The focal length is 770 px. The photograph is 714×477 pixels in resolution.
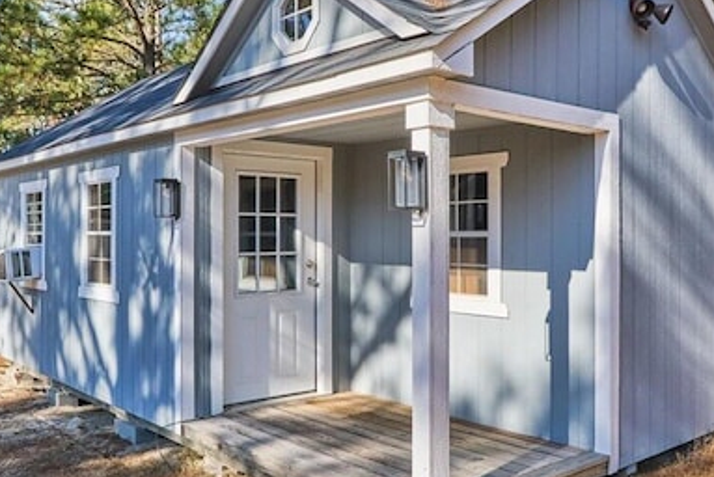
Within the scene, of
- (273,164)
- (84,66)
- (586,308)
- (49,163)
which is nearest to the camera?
(586,308)

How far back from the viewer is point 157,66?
50.8 ft

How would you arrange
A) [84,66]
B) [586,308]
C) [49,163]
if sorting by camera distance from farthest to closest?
[84,66]
[49,163]
[586,308]

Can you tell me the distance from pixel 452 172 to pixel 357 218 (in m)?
1.15

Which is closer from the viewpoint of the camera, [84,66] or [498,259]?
[498,259]

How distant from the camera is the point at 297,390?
21.1ft

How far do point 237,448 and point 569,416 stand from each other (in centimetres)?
217

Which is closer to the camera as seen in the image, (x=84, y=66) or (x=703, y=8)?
(x=703, y=8)

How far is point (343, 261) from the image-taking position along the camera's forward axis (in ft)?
21.9

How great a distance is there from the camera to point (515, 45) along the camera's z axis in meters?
4.21

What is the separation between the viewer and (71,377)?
24.3 ft

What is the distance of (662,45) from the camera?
5311 mm

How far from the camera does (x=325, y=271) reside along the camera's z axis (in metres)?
6.58

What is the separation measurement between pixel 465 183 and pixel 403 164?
1.99 m

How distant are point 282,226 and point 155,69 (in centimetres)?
1022

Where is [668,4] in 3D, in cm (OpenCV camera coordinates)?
(210, -158, 517)

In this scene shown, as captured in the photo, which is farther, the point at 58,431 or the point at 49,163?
the point at 49,163

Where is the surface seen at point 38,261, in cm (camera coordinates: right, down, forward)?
(-329, 25, 814)

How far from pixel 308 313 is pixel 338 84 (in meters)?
2.84

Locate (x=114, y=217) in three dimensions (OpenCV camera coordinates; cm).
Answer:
(-203, -18, 659)

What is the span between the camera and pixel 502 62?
413 centimetres

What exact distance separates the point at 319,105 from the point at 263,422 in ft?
8.06

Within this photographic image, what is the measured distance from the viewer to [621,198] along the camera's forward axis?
190 inches
